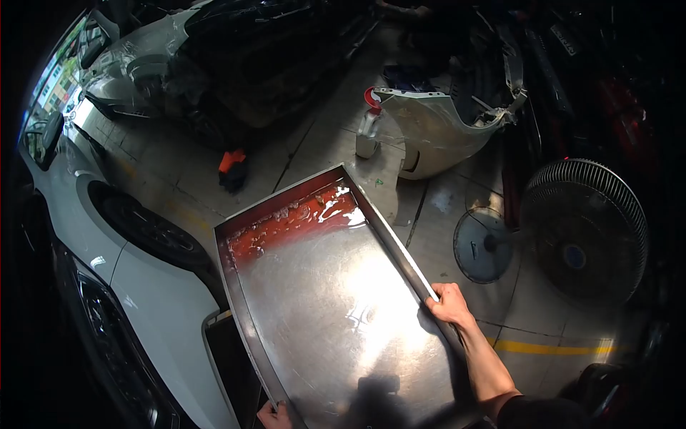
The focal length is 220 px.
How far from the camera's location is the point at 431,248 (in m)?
1.129

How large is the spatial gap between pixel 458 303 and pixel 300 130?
1237 millimetres

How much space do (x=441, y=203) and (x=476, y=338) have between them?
0.965m

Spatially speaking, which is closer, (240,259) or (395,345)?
(395,345)

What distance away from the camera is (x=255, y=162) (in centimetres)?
119.0

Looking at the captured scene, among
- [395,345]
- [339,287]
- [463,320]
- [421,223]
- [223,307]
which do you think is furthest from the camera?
[421,223]

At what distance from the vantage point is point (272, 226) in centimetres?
66.3

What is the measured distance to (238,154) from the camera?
1153mm

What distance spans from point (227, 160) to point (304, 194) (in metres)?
0.789

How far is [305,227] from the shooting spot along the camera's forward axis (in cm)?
66.4

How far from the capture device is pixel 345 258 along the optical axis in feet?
2.000

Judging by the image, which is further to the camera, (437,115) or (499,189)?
(499,189)

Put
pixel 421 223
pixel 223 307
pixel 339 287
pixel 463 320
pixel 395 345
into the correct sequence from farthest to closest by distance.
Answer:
pixel 421 223 > pixel 223 307 > pixel 339 287 > pixel 395 345 > pixel 463 320

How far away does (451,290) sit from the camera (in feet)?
1.342

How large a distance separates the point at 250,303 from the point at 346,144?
1.040 metres

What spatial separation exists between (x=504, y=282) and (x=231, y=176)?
179.3 centimetres

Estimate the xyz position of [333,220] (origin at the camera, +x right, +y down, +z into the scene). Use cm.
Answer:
(-5.2, 3.1, 66.9)

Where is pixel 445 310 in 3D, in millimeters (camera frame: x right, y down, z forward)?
(194, 207, 392)

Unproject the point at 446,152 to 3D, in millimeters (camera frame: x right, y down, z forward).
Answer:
(398, -243, 837)

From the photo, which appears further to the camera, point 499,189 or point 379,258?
point 499,189

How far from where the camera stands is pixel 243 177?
1185 millimetres

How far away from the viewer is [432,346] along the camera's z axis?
46.0 centimetres

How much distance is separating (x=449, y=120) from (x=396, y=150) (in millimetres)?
671
